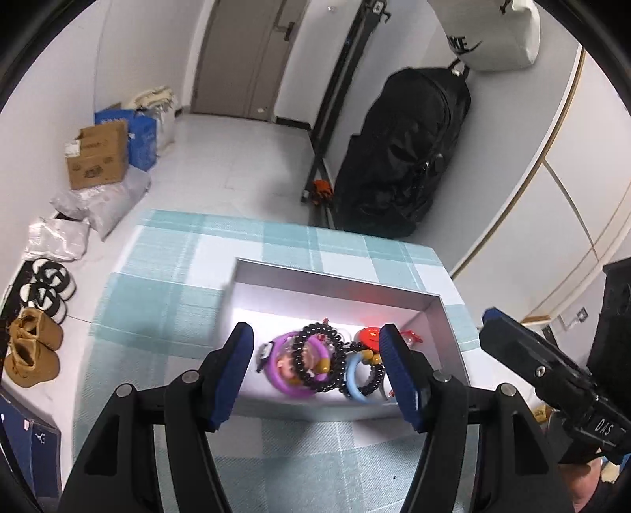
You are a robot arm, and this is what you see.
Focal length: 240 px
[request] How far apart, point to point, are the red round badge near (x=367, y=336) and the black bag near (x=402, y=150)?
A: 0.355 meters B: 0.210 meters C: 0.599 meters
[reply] A
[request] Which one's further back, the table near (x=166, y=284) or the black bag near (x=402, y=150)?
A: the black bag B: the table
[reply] A
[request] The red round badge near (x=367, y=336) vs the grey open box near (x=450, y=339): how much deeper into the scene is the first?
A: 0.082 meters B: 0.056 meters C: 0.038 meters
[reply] C
